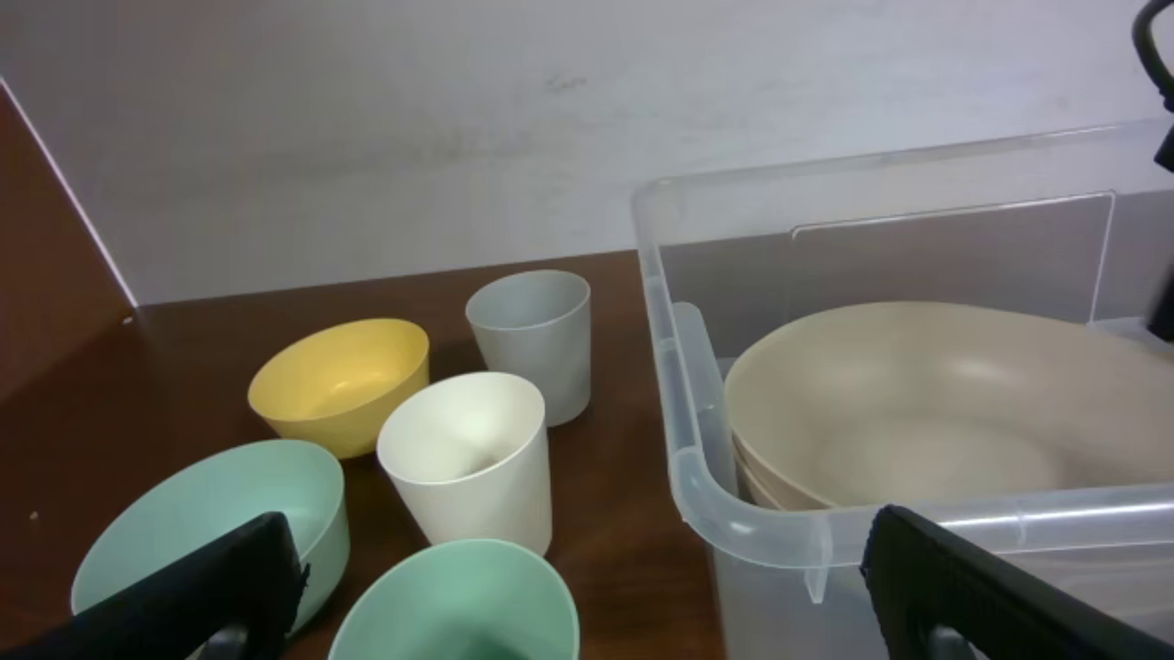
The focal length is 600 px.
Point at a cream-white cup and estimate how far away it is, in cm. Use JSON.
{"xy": [463, 437], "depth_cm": 30.9}
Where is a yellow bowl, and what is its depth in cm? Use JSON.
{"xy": [327, 391], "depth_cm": 44.4}
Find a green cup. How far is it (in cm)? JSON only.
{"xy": [470, 604], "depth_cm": 21.5}
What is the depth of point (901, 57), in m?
0.530
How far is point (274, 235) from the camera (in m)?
0.621
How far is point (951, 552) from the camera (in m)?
0.076
